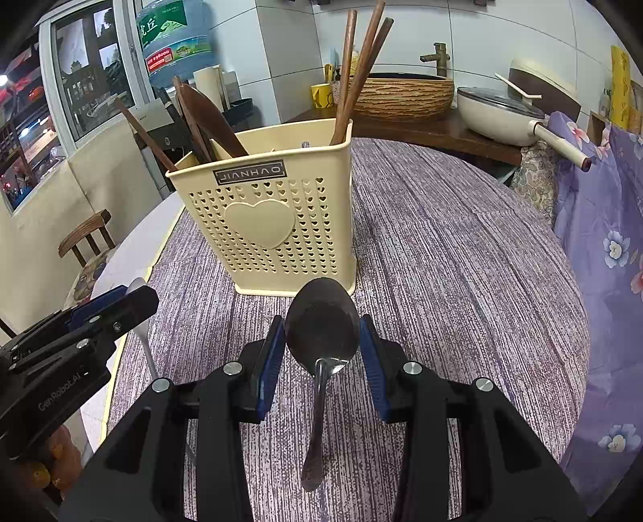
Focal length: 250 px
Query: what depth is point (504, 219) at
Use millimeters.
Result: 294 millimeters
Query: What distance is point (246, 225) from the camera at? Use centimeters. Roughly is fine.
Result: 19 centimeters
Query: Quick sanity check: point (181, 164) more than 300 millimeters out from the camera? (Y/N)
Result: N
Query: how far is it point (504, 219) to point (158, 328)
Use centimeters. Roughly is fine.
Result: 49 centimeters
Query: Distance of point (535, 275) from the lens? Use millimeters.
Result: 219 millimeters
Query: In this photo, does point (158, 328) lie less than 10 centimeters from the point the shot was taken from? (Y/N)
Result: N
